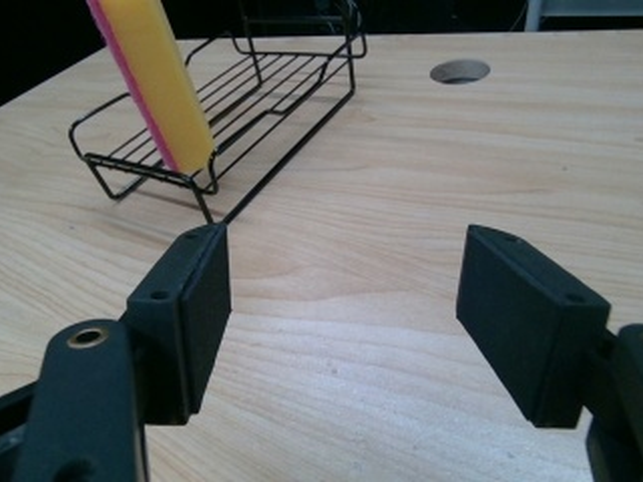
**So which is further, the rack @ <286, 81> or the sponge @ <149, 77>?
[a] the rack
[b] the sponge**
[a]

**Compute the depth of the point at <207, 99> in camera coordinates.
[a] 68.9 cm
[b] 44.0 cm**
[b]

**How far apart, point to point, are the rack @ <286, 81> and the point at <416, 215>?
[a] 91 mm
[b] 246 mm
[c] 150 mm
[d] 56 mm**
[b]

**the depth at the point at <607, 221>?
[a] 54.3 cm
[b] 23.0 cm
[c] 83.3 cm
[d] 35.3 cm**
[b]

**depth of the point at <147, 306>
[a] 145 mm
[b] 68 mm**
[b]

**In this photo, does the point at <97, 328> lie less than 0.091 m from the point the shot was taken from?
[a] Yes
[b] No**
[a]

